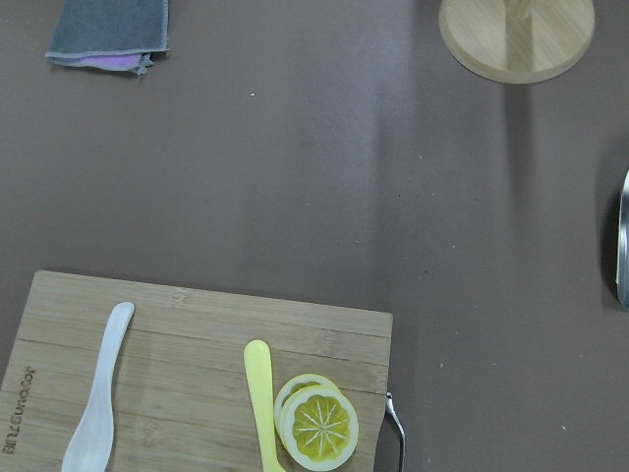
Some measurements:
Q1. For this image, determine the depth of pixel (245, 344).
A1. About 38.4 centimetres

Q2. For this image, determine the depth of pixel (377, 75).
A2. About 46.2 centimetres

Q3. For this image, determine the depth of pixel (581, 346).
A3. About 37.4 centimetres

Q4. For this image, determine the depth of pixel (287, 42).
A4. About 48.3 centimetres

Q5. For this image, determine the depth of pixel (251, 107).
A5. About 46.6 centimetres

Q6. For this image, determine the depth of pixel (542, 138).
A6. About 42.7 centimetres

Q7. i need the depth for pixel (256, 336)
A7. About 38.5 centimetres

